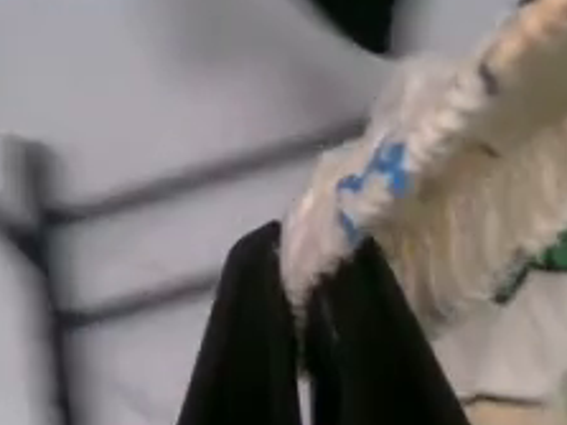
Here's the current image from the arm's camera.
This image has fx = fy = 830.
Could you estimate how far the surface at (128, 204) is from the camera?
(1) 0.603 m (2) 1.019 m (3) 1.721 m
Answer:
(2) 1.019 m
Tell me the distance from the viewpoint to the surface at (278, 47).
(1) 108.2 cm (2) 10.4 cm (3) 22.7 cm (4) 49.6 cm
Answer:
(1) 108.2 cm
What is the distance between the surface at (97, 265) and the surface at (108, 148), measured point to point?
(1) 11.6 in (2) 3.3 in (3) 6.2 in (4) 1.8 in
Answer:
(3) 6.2 in
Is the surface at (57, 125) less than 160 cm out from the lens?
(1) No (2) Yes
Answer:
(2) Yes
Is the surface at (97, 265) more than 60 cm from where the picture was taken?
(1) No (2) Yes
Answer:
(2) Yes
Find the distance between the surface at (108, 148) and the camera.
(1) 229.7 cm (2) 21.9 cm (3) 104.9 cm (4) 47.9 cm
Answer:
(3) 104.9 cm
